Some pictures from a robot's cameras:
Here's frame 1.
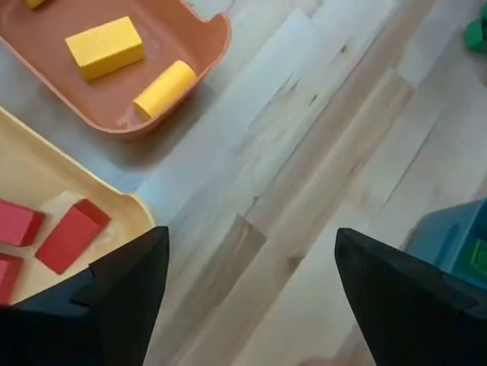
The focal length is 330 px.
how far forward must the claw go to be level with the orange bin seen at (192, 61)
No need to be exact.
26 cm
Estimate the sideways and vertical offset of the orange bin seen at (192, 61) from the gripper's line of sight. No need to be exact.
Left by 4 cm and up by 6 cm
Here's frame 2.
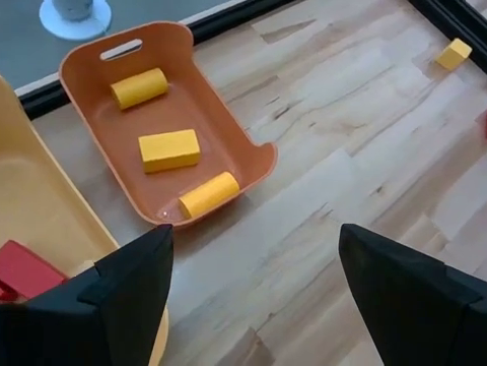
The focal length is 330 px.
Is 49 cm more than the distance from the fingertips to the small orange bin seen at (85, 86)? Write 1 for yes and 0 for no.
1
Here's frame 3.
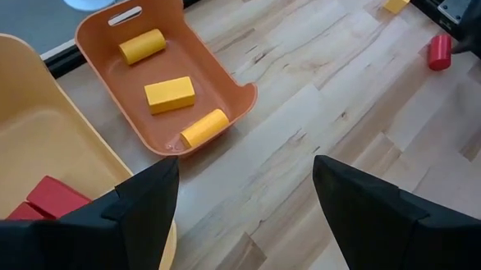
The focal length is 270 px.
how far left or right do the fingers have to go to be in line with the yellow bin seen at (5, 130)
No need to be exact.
Left by 27 cm
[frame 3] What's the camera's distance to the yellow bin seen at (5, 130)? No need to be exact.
32 cm
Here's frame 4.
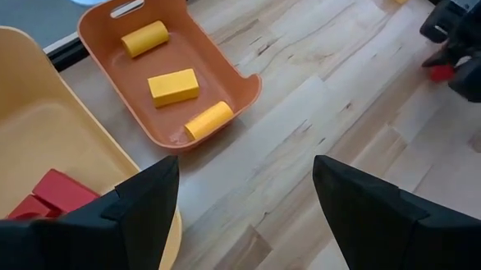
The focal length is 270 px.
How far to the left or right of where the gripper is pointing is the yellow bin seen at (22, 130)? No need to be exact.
Left by 25 cm
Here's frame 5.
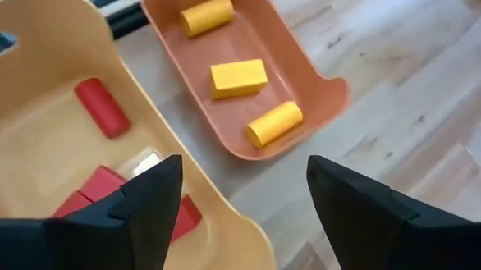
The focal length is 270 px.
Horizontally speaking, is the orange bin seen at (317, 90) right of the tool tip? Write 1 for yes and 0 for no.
1
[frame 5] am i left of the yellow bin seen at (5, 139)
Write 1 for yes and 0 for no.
0
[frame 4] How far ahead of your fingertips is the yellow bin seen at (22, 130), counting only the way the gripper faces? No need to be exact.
20 cm
